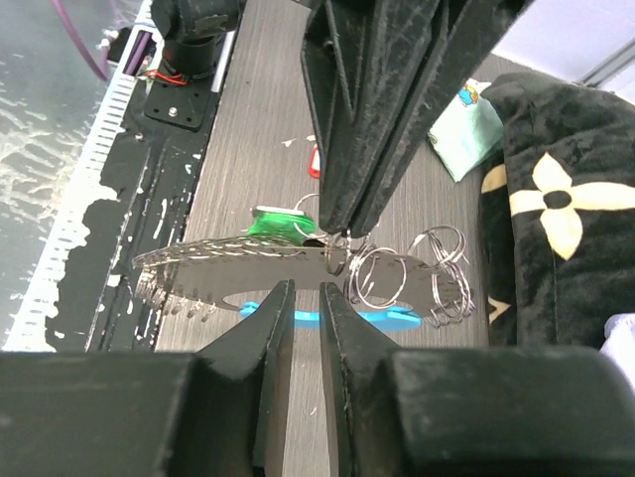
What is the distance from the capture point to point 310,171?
0.524 m

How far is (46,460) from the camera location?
29mm

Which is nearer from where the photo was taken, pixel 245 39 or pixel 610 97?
pixel 610 97

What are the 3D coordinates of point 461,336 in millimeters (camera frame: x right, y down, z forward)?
(196, 122, 507)

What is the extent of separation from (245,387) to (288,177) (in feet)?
1.568

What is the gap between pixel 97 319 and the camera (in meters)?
0.391

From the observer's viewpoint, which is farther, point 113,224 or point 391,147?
point 113,224

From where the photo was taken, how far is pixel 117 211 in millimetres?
432

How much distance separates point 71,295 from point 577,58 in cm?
98.0

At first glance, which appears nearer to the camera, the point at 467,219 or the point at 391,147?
the point at 391,147

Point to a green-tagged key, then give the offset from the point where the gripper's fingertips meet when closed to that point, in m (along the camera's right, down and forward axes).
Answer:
(280, 221), offset (-0.011, -0.027, 0.008)

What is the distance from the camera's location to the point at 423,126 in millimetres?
118

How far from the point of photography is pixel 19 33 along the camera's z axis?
1.536ft

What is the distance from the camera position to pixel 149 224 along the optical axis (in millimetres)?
439

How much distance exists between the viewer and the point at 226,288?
0.181 meters

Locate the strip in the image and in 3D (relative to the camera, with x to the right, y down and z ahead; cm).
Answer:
(248, 266), at (-2.7, 1.0, 16.8)

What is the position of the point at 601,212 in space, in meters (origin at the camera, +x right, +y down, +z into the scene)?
(0.308, -0.033, 0.410)

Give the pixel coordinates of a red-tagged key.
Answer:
[315,159]

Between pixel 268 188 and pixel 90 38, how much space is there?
298mm

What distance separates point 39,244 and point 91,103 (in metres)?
0.183
